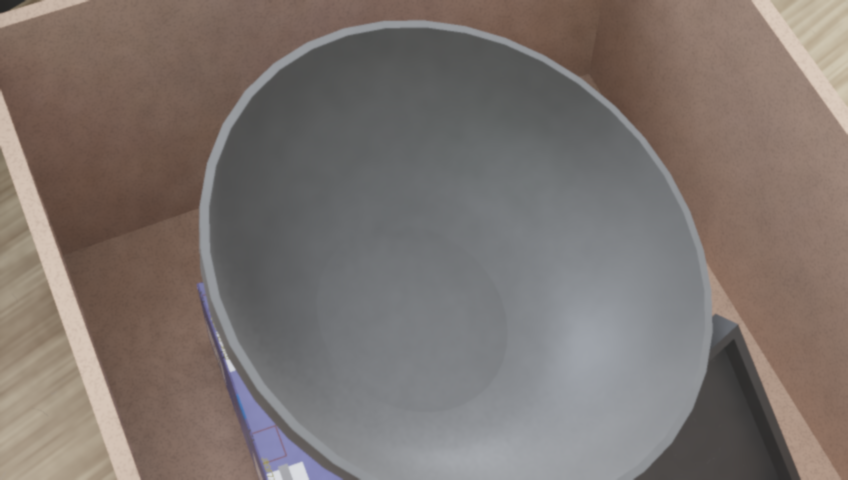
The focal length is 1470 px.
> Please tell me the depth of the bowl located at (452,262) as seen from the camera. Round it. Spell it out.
fifty-seven centimetres
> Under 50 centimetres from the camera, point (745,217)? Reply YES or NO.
NO
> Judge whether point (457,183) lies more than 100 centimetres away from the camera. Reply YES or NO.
NO
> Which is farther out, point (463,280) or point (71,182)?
point (71,182)
